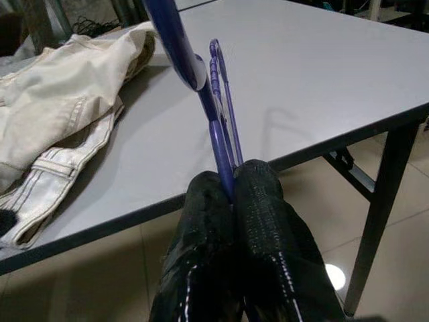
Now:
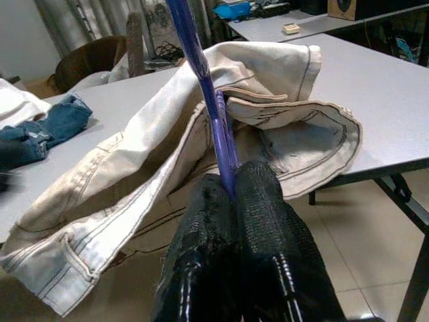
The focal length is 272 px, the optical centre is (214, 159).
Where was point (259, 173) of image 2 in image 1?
on the gripper
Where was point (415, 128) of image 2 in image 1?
[355, 88]
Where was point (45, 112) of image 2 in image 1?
out of view
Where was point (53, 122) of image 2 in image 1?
out of view
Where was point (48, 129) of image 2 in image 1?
out of view
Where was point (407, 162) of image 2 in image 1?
[352, 132]
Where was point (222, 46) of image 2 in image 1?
out of view
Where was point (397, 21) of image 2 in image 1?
out of view
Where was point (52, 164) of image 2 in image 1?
out of view
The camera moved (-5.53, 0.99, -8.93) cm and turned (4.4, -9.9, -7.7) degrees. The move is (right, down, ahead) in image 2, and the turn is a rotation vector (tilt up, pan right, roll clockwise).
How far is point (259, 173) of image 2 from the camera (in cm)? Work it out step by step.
Same point in image 1: it moves with the camera, so can't triangulate
Depth ~ 8.2 cm
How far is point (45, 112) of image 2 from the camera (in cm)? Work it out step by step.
Same point in image 1: out of view, so can't triangulate
Depth ~ 76.8 cm
